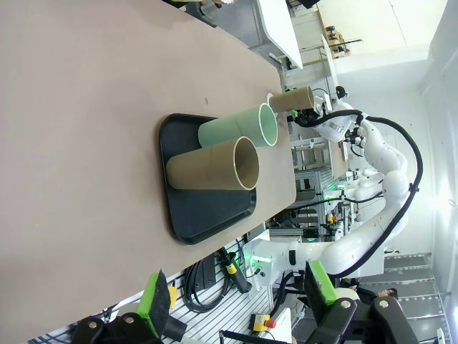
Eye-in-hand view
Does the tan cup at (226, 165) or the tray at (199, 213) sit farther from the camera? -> The tray.
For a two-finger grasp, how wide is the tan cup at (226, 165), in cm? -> 7.1 centimetres.
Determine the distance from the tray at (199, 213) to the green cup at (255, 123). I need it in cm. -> 22.2 centimetres.
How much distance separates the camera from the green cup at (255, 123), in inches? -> 18.8 inches.
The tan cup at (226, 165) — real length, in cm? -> 16.7 centimetres.
